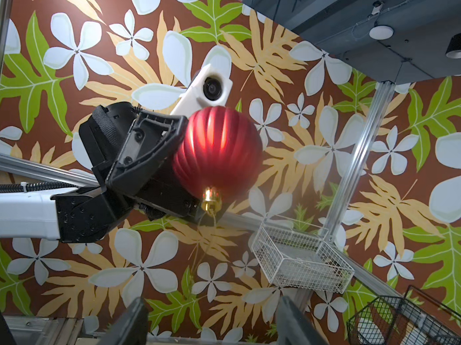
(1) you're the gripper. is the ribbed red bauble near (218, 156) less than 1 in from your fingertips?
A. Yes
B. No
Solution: B.
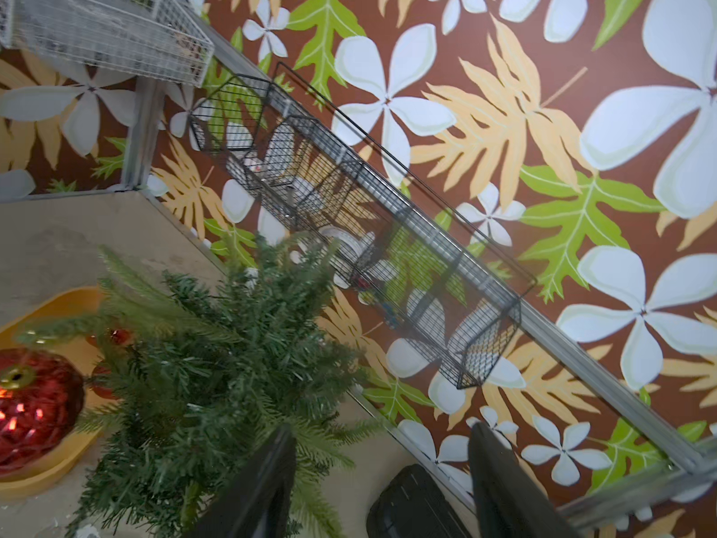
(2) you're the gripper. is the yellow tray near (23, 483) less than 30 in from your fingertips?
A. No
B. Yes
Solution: B.
